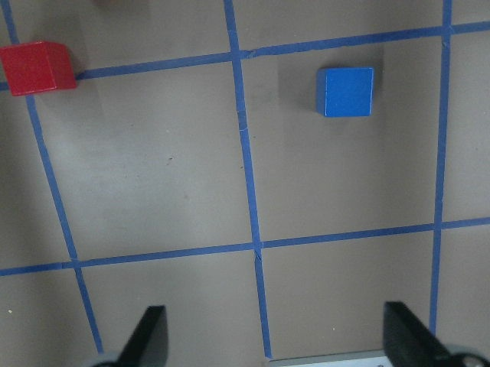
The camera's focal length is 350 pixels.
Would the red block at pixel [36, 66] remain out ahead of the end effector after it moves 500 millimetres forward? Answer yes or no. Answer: no
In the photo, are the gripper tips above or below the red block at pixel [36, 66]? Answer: In the photo, the gripper tips are below the red block at pixel [36, 66].
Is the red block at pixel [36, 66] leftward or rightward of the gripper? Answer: Left, I think.
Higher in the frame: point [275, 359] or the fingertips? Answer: The fingertips are higher in the frame.
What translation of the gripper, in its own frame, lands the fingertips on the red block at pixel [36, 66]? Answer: Move the gripper 228 millimetres left, 159 millimetres up and 216 millimetres forward.
